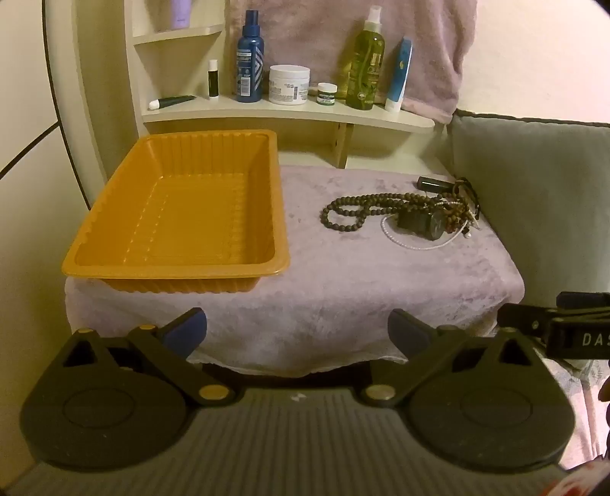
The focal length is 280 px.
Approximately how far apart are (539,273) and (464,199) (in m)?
0.171

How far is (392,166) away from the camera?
0.503 m

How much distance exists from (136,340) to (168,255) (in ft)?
0.805

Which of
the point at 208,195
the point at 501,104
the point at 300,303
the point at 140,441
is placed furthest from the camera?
the point at 501,104

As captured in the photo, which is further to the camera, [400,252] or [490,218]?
[490,218]

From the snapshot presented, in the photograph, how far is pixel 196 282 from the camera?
24.7cm

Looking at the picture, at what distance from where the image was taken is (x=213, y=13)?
33.4 cm

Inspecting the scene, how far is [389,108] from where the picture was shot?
43.7cm

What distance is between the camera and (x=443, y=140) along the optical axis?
1.710 ft

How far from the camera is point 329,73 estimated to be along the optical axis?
1.363 feet

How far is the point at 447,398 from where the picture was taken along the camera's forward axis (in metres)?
0.052

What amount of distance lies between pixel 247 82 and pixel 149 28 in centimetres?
20.0

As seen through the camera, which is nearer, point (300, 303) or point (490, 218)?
point (300, 303)

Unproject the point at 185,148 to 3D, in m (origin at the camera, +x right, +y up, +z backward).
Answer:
(-0.168, 0.140, -0.385)

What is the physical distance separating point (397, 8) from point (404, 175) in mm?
303

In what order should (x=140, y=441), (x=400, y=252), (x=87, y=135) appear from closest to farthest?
(x=140, y=441)
(x=400, y=252)
(x=87, y=135)

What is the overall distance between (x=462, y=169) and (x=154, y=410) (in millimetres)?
557

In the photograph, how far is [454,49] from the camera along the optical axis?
0.370 metres

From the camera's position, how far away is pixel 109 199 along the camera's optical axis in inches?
10.61

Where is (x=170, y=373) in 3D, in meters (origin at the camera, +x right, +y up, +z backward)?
(-0.034, -0.035, -0.065)

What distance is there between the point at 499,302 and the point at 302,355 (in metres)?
0.285

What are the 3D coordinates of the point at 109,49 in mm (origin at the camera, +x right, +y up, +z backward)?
(-343, 352, -337)

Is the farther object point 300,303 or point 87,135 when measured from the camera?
point 87,135
